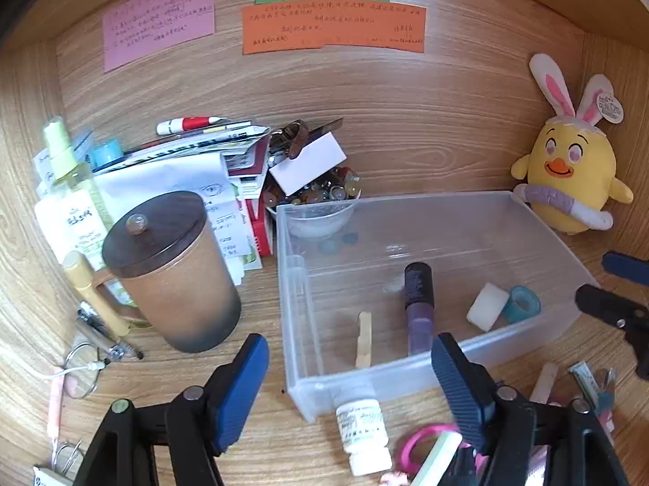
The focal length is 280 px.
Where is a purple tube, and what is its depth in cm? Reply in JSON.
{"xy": [417, 274], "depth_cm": 23.8}
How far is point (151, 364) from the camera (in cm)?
19.6
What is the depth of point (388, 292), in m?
0.263
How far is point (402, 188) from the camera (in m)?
0.382
